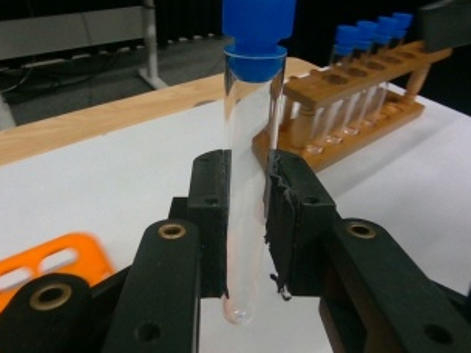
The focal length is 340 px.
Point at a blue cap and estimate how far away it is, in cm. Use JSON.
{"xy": [258, 2], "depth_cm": 5.5}
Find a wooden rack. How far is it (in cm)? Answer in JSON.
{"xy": [315, 91], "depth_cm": 25.9}
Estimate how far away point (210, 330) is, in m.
0.196
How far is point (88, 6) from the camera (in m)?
1.743
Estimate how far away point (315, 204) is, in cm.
7.4
